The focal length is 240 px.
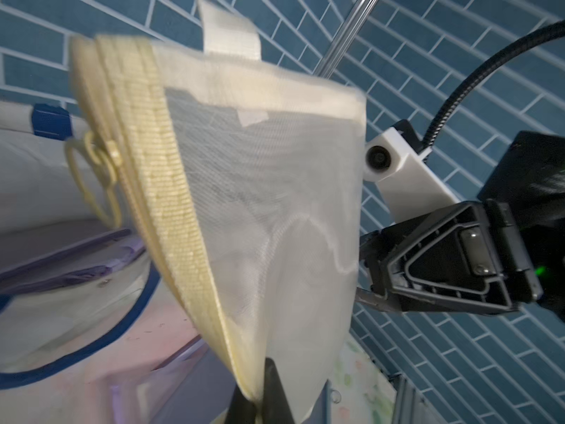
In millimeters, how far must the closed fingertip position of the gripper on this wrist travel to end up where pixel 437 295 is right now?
132

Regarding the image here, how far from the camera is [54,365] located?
0.225 meters

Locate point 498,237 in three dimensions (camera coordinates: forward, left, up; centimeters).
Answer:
(16.1, -13.2, -1.5)

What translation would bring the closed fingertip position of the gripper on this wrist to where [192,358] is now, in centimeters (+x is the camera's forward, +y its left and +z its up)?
(29.2, 14.6, -18.0)

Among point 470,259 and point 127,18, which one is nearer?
point 470,259

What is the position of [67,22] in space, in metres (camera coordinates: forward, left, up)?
(0.283, 0.270, 0.223)

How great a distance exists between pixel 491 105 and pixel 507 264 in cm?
55.4

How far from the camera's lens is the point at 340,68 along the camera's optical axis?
694mm

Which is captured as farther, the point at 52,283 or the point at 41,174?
the point at 41,174

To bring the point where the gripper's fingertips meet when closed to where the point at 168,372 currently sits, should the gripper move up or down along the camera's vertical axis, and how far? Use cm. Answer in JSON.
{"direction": "down", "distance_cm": 18.2}

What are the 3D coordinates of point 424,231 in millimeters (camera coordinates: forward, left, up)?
(174, -96, -13)

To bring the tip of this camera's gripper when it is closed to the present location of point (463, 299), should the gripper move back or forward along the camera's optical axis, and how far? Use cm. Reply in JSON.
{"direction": "forward", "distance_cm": 7.2}

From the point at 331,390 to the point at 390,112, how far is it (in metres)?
0.644

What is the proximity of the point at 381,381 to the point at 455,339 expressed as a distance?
0.215 m

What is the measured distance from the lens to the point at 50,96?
0.313 meters

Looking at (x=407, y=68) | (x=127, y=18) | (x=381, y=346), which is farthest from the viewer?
(x=381, y=346)

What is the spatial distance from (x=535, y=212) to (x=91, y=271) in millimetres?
327

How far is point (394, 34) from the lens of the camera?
631 mm

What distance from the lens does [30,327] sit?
0.536 ft

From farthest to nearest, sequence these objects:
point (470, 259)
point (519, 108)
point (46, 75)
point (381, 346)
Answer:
point (381, 346), point (519, 108), point (46, 75), point (470, 259)

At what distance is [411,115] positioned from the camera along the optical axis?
63.4 cm

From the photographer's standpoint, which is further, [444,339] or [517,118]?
[444,339]

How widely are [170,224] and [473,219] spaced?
0.184 metres

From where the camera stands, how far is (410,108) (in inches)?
24.95

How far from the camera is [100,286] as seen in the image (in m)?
0.184

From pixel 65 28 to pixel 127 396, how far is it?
46.2 centimetres

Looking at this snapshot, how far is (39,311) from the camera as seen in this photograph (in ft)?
0.519
